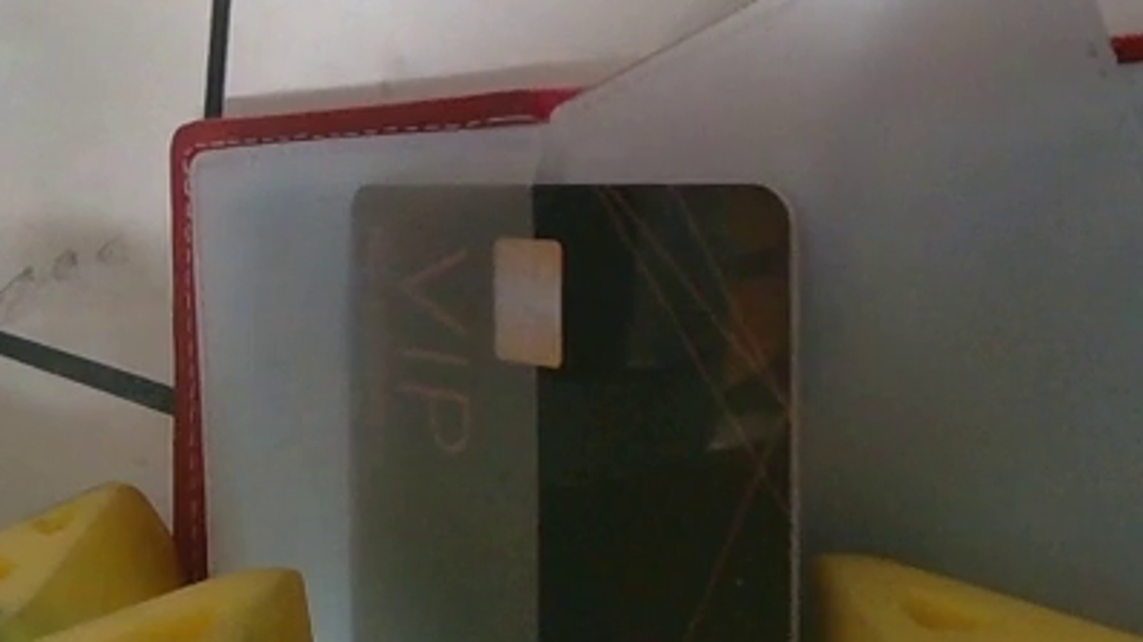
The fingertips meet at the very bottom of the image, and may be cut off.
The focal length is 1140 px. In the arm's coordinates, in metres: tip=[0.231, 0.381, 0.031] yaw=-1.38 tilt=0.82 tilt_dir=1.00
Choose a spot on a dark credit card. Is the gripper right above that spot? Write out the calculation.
Dark credit card: at (574, 439)
Spot straight below the gripper: (597, 605)
Gap right in the image ≈ -0.001 m
Gap up in the image ≈ 0.014 m
Image right, in the arm's axes = (cos(yaw), sin(yaw)) = (cos(-1.38), sin(-1.38)) = (0.190, -0.982)
Image up, in the arm's axes = (-sin(yaw), cos(yaw)) = (0.982, 0.190)
Move = gap right * image right + gap up * image up = -0.001 * (0.190, -0.982) + 0.014 * (0.982, 0.190) = (0.014, 0.004) m
New position = tip + move = (0.231, 0.381) + (0.014, 0.004) = (0.245, 0.385) m
Distance to move = sqrt(0.014^2 + 0.004^2) = 0.015 m
Lined up (within 0.02 m)? 0.015 < 0.02, so yes
